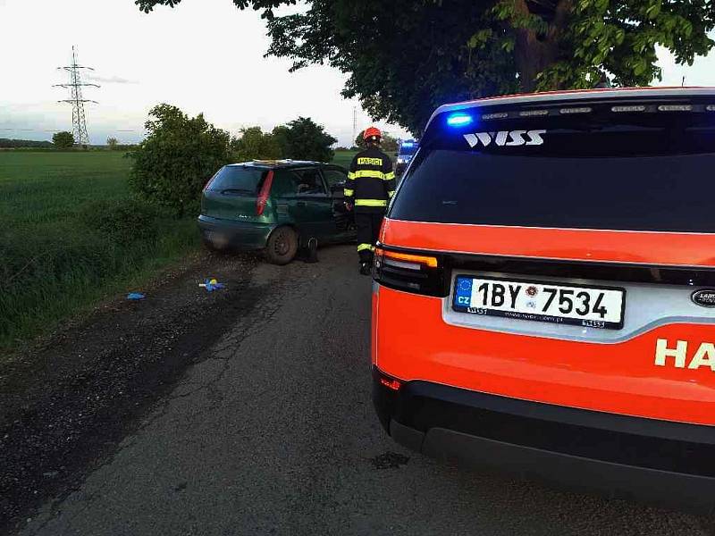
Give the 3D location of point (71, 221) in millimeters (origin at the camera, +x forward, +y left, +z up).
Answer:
(8297, 4456, 718)

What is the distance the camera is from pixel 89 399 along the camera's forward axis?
3.71 meters

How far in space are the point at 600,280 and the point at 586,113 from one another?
2.15ft

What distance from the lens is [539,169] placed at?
2.05m

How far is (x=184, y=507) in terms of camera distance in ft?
8.30

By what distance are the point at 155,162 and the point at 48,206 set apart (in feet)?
25.9

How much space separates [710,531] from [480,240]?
1.67 metres

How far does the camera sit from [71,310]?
5.55m

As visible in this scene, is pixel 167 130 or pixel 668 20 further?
pixel 167 130

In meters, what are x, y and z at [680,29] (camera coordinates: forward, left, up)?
(7.27, -4.42, 3.27)

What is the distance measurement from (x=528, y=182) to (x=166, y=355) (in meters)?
3.55

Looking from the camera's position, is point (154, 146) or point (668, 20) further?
point (154, 146)

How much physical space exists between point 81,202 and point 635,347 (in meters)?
18.2

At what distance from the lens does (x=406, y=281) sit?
220 cm

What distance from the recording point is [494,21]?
10.0m

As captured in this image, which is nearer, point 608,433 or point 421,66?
point 608,433

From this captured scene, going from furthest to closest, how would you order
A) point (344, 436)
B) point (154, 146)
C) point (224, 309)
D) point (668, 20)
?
point (154, 146)
point (668, 20)
point (224, 309)
point (344, 436)

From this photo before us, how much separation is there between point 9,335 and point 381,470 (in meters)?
3.85

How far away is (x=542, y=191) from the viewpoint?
6.57 feet

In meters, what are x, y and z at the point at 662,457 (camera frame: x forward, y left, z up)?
(1.77, -1.01, -0.63)

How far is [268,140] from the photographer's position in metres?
20.4

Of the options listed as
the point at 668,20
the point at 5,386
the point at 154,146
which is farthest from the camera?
the point at 154,146

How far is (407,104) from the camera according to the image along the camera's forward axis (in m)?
13.8
